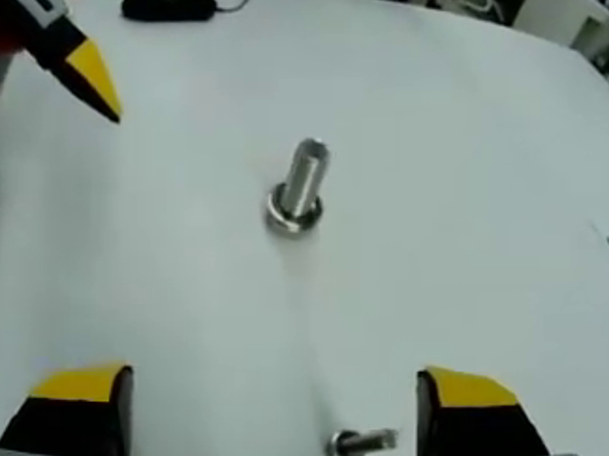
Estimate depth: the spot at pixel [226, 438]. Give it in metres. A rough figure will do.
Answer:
0.18 metres
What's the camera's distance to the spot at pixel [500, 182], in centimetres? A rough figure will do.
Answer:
35 centimetres
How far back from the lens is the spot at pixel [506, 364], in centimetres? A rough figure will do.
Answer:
24 centimetres
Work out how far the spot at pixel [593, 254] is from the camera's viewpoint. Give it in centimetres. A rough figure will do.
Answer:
34 centimetres
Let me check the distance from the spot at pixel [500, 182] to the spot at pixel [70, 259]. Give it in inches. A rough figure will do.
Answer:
14 inches
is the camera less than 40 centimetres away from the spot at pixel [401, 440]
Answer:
Yes
